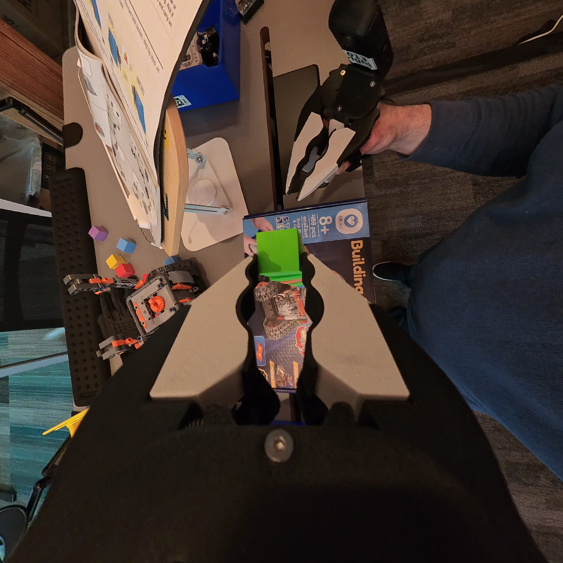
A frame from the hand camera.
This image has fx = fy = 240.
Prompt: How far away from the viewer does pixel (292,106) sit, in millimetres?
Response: Maybe 488 millimetres.

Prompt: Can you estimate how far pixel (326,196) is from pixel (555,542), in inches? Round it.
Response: The distance is about 82 inches.

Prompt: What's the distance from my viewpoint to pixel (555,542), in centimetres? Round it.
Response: 119 centimetres, roughly.

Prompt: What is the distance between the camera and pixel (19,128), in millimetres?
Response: Close to 1958 millimetres.

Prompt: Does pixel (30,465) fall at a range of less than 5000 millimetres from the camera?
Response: yes

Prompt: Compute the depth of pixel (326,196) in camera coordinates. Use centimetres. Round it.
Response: 46 centimetres.

